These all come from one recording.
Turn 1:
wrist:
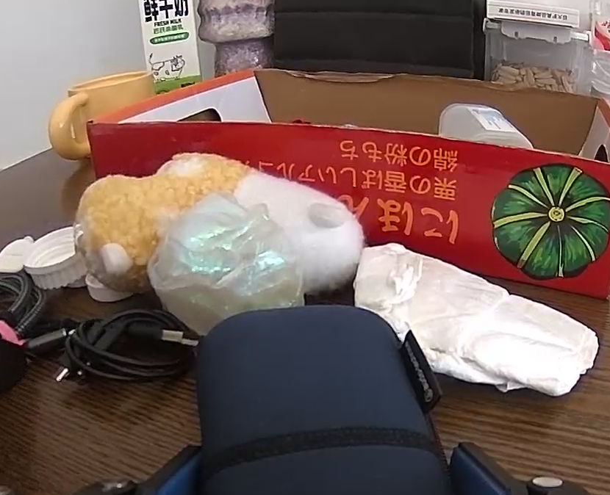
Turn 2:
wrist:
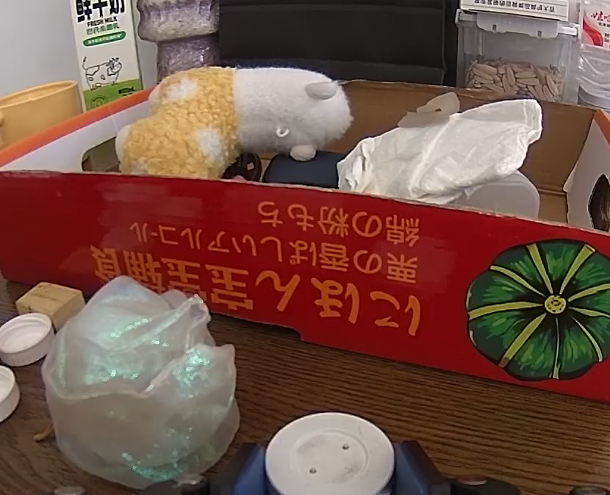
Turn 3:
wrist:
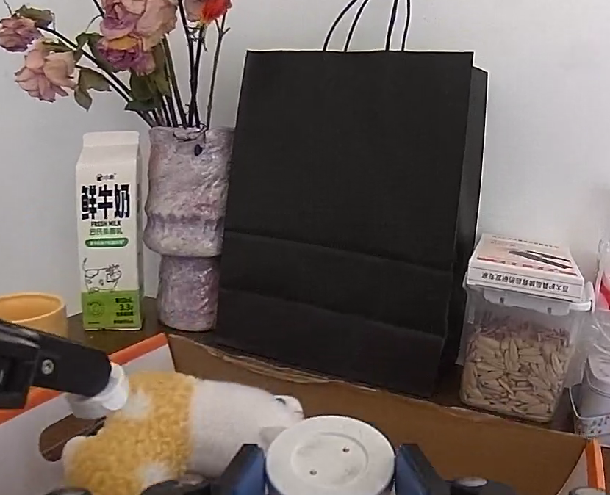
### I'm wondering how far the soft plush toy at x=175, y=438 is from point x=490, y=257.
29 cm.

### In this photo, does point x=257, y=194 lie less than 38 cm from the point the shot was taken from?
No.

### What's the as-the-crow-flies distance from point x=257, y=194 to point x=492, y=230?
25 cm.

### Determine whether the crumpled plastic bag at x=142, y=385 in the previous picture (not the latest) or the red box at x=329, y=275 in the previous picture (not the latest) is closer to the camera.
The crumpled plastic bag.

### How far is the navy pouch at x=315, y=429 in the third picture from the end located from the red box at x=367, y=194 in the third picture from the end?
17 cm.

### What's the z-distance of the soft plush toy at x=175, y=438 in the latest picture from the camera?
27 cm.

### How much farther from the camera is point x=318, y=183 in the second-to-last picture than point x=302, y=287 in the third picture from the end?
7 cm.

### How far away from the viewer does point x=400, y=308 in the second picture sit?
20 cm.

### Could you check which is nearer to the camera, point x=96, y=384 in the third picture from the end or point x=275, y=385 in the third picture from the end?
Point x=275, y=385 in the third picture from the end.

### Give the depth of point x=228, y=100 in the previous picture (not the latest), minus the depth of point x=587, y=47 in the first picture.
-21 cm.

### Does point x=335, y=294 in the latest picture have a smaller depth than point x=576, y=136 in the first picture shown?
No.

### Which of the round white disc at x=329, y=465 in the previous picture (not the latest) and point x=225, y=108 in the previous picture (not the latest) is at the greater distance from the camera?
Point x=225, y=108 in the previous picture (not the latest).

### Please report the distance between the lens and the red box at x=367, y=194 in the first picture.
28 cm.

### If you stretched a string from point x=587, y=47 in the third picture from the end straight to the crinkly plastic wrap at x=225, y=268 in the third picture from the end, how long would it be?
52 cm.

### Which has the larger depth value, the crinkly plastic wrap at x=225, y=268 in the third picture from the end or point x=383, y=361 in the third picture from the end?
The crinkly plastic wrap at x=225, y=268 in the third picture from the end.

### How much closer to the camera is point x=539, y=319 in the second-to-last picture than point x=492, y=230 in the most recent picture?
39 cm.

